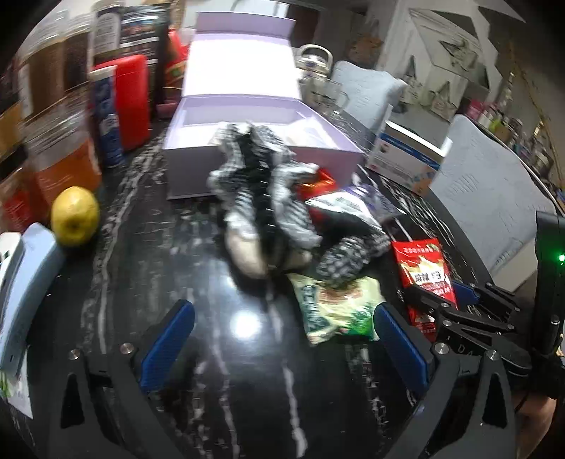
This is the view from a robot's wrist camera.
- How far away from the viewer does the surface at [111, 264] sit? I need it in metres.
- approx. 0.142 metres
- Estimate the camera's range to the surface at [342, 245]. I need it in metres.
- approx. 0.161 metres
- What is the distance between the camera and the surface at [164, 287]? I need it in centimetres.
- approx. 14.3 centimetres
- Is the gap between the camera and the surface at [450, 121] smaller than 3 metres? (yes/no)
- yes
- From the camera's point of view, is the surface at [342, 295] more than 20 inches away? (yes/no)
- no
